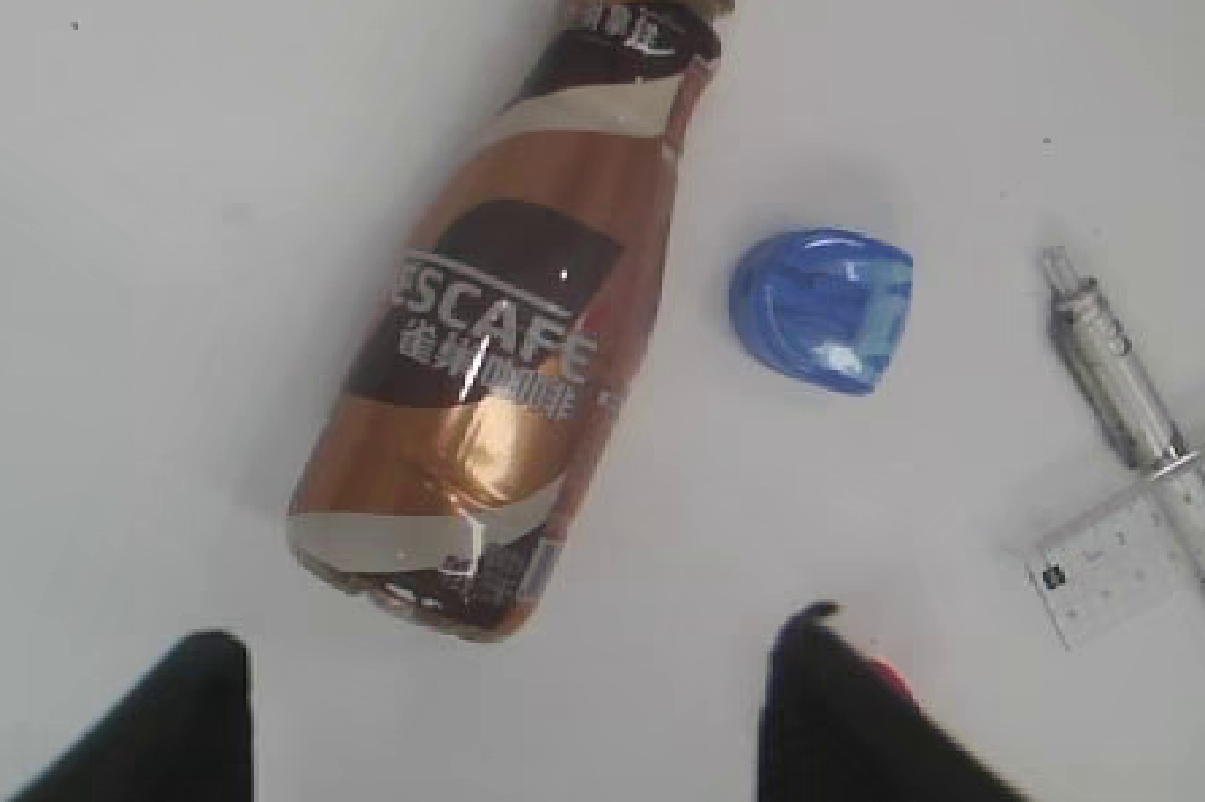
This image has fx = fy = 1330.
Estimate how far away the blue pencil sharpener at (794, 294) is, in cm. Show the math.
Physical size ≈ 4.1 cm
Opposite edges: (736, 275), (900, 330)
Apparent size = √((900 − 736)² + (330 − 275)²) = 173 px
Distance = focal length × physical size ÷ apparent size = 1330 × 4.1 ÷ 173 = 31.5 cm
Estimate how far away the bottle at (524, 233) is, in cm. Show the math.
Physical size ≈ 4.9 cm
Opposite edges: (439, 197), (658, 290)
Apparent size = √((658 − 439)² + (290 − 197)²) = 238 px
Distance = focal length × physical size ÷ apparent size = 1330 × 4.9 ÷ 238 = 27.4 cm
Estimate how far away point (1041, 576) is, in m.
0.34
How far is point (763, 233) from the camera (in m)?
0.32
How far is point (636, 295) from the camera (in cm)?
27.2
